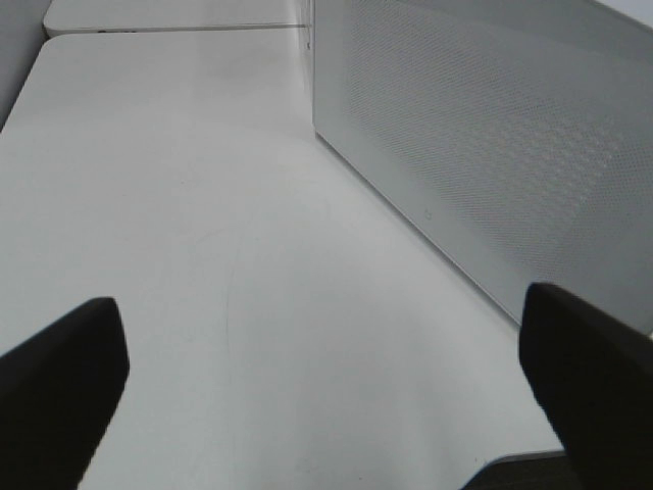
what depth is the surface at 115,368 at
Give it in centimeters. 11.6 cm
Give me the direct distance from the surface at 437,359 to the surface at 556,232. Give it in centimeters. 13.2 cm
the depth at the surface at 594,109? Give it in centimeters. 27.6 cm
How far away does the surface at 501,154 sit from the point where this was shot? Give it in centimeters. 34.4 cm
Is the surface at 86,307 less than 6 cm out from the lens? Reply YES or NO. NO
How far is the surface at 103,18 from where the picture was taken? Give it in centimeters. 71.6 cm
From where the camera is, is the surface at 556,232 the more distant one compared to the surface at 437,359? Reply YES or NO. NO
